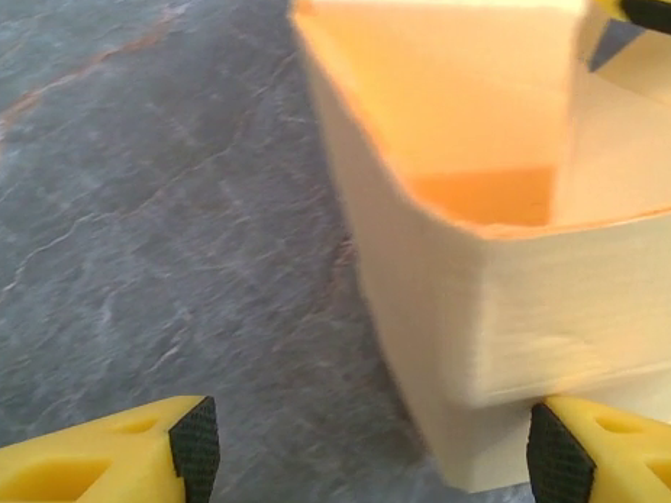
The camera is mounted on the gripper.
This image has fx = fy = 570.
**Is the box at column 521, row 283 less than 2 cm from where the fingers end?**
No

